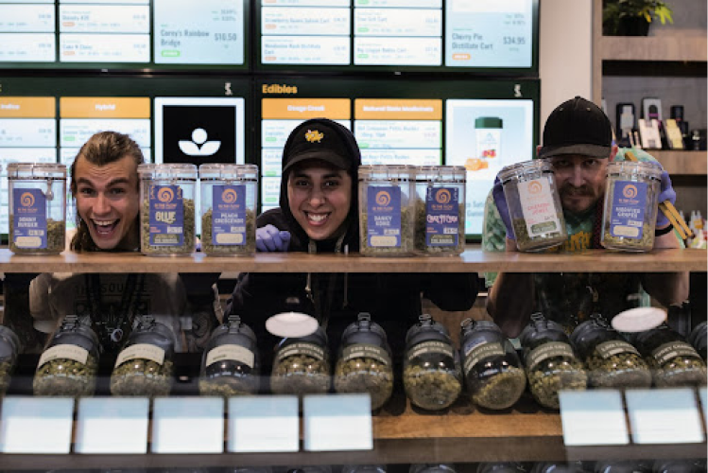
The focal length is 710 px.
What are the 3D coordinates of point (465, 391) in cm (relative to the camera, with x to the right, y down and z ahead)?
(20, 28, 128)

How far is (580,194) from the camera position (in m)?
1.64

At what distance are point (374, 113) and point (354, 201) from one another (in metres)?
1.54

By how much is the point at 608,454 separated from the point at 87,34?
265 centimetres

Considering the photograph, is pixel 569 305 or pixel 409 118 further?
pixel 409 118

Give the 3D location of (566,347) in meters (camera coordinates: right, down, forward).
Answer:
(0.38, 0.20, 1.27)

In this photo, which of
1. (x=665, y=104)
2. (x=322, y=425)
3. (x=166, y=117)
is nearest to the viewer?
(x=322, y=425)

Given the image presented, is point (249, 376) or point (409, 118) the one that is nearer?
point (249, 376)

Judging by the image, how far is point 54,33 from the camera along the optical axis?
2.97m

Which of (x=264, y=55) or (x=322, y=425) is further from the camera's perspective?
(x=264, y=55)

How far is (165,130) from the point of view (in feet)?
9.91

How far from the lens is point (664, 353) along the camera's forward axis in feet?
4.18

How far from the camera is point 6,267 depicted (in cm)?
122

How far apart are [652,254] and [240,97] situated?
206 centimetres

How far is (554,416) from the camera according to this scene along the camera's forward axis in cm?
125

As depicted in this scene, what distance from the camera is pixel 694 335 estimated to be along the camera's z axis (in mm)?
1367

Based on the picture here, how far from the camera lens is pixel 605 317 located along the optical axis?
1.36 metres

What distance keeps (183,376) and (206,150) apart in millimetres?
1918

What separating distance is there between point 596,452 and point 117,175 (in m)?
1.10

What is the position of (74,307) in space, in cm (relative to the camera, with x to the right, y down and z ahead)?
(-52, 13, 133)

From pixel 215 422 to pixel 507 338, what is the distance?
55cm

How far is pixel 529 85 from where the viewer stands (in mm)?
3094

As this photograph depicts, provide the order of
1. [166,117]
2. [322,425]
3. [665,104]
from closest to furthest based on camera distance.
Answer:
[322,425] < [166,117] < [665,104]
